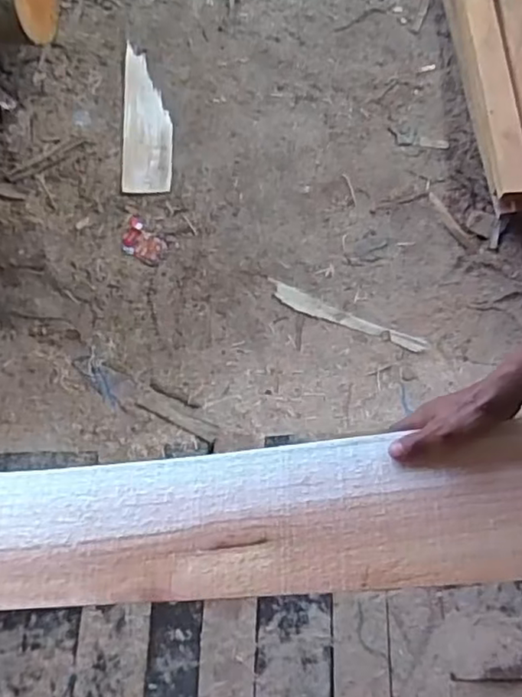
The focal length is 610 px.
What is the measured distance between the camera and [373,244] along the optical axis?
5.412 feet

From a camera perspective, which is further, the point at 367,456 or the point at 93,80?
the point at 93,80

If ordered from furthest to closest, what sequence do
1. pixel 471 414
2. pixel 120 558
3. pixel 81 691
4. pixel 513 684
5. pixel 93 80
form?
pixel 93 80, pixel 81 691, pixel 513 684, pixel 120 558, pixel 471 414

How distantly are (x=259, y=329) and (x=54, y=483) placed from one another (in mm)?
992

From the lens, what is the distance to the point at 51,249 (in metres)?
1.793

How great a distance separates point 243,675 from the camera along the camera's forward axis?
1.368m

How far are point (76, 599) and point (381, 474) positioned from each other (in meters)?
0.345

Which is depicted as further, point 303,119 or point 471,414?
point 303,119

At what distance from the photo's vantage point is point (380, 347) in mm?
1561

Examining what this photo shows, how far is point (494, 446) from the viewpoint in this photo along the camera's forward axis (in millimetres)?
632

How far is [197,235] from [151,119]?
38.8 cm

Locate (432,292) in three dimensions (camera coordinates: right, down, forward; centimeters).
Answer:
(46.2, -14.8, 157.8)

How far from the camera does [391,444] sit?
2.119 ft

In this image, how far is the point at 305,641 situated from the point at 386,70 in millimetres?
1518

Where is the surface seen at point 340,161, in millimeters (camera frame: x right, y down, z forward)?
(233, -527, 1691)

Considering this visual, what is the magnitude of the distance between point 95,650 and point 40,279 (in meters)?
0.974

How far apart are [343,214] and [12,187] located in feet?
3.028

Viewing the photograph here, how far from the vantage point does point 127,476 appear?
69.9 cm

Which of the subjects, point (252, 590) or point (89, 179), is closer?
point (252, 590)

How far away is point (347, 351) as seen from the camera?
1578 millimetres

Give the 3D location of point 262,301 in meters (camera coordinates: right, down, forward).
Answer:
(0.015, -0.129, 1.667)

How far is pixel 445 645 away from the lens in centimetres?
130.0

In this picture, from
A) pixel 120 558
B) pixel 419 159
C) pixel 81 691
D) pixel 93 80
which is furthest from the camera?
pixel 93 80
